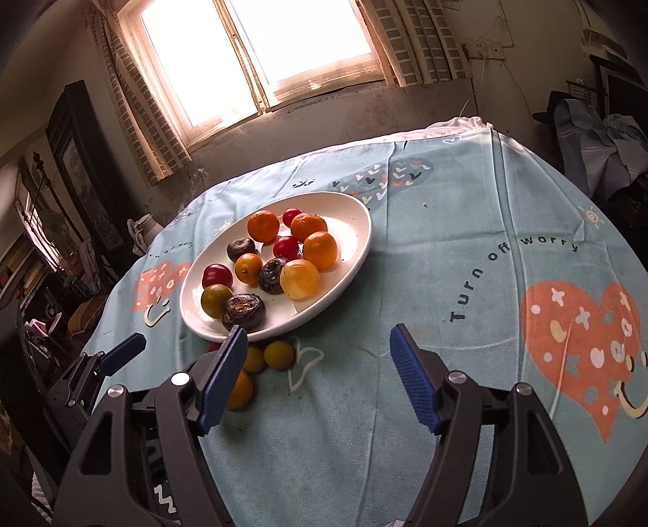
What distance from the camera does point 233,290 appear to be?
301 millimetres

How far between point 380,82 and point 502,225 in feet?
3.013

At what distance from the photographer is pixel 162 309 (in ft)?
1.078

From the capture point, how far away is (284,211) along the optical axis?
0.380 meters

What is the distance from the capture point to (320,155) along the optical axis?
22.32 inches

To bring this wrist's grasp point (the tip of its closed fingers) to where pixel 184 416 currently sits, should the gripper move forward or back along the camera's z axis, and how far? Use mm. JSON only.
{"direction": "back", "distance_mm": 75}

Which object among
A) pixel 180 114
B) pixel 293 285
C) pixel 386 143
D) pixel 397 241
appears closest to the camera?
pixel 293 285

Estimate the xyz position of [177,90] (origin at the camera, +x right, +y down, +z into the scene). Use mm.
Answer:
(-791, -957, 945)

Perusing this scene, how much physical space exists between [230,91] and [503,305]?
1.231 m

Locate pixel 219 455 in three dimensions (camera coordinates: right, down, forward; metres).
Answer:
(-0.085, 0.159, 0.150)

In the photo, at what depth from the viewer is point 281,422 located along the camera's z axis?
164 millimetres

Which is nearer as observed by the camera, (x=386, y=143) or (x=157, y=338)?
(x=157, y=338)

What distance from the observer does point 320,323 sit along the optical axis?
0.221 metres

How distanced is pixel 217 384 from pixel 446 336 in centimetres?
15.8

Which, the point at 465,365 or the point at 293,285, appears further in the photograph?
the point at 293,285

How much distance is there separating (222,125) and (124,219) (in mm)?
925

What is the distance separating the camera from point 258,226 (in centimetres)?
33.6

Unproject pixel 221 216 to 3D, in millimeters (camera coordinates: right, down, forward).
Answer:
(-211, -101, 493)

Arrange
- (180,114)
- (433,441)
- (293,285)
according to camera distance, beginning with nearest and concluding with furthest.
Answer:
(433,441), (293,285), (180,114)

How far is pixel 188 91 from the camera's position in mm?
943

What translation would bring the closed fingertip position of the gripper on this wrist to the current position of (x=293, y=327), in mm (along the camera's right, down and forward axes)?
(-24, 16, 72)

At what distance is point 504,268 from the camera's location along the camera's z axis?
0.175 meters

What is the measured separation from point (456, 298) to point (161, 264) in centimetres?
51.5

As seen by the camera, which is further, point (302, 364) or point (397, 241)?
point (397, 241)

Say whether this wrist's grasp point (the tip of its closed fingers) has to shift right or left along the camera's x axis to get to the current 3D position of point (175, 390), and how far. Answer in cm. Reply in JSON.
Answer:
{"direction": "left", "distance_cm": 4.9}

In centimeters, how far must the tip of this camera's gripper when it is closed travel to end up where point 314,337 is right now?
8.7

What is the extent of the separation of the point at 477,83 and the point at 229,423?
49.47 inches
